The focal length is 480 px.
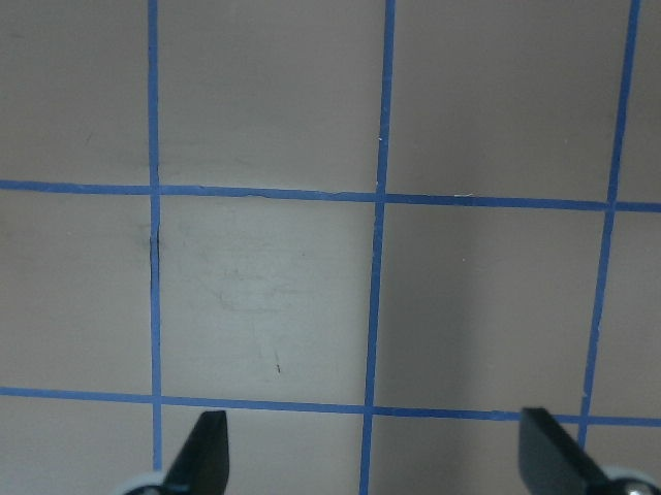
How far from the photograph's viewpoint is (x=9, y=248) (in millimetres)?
523

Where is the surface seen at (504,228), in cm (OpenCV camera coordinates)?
(18.0, -1.9, 50.7)

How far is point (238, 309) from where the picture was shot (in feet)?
1.73

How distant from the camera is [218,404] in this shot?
54.3 cm

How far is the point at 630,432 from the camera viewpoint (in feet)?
1.75

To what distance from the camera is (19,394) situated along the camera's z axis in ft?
1.79

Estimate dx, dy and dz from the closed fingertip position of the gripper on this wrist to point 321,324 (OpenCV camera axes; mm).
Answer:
(-27, 27, 366)

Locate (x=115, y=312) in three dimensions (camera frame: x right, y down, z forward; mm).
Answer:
(-244, 74, 531)

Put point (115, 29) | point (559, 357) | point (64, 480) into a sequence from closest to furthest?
point (115, 29) < point (559, 357) < point (64, 480)

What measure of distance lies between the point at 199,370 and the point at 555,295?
40.0 centimetres

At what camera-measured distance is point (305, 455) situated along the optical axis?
548 mm

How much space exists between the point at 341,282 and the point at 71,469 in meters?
0.39

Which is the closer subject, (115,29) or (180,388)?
(115,29)

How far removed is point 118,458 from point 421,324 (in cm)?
38.5

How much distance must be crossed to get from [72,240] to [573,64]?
21.98 inches

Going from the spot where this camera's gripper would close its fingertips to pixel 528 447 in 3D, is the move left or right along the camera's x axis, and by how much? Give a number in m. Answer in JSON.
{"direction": "right", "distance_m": 0.045}

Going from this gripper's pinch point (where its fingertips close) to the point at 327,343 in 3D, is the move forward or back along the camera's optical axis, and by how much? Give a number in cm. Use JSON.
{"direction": "forward", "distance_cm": 36.9}

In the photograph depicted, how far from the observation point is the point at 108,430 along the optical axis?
55.0 centimetres

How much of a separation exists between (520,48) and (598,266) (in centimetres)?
24.2

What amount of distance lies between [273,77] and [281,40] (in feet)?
0.12

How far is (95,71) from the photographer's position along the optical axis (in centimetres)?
49.5

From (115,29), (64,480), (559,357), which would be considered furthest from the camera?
(64,480)

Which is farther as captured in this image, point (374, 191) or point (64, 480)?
point (64, 480)

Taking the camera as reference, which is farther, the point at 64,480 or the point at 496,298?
the point at 64,480

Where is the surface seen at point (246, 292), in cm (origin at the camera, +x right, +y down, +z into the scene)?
(-9.7, 5.0, 52.4)

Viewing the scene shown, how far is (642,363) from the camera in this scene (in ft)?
1.72

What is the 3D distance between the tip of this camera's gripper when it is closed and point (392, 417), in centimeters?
40.5
